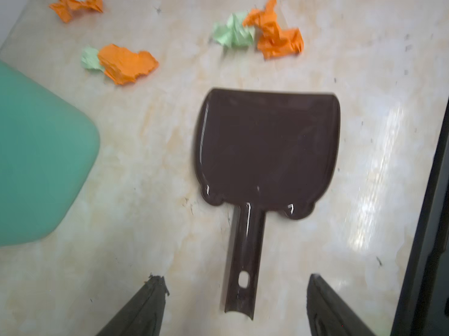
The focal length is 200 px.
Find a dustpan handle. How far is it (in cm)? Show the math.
Location: (240, 296)
Edge pixels: (231, 258), (259, 262)
Span in the image = √((259 − 231)² + (262 − 258)²) = 28 px
Actual span ≈ 3.1 cm
Depth = focal length × actual span ÷ span in the image = 200 × 3.1 ÷ 28 = 22.1 cm
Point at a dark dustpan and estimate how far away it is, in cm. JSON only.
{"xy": [267, 139], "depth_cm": 24.8}
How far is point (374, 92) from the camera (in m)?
0.240
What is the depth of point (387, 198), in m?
0.215
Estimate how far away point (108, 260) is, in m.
0.258
